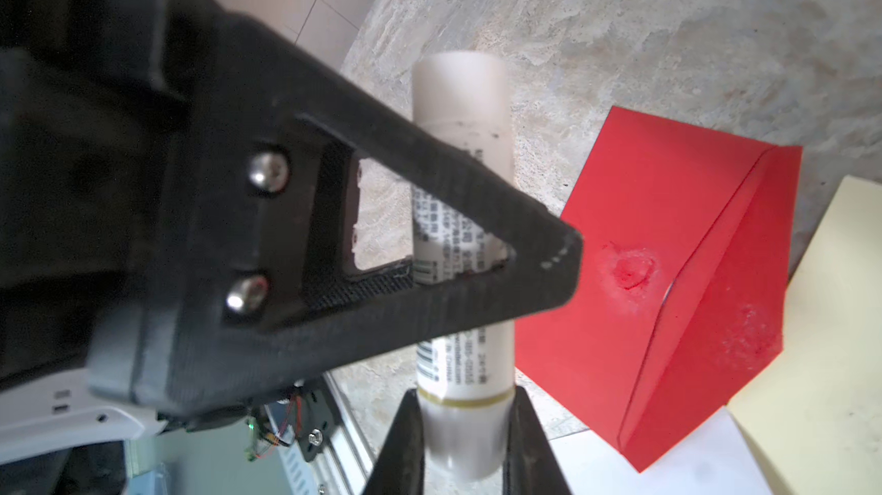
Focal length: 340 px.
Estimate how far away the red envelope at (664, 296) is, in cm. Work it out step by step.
Actual size: about 22.0 cm
Opposite edges: (605, 439), (732, 135)
Size in pixels = sqrt((732 - 605)^2 + (439 - 135)^2) = 329 px
Distance = focal length * actual size / size in pixels = 340 * 22.0 / 329 = 22.7 cm
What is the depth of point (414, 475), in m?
0.066
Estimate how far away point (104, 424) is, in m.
0.274
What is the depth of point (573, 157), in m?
0.299
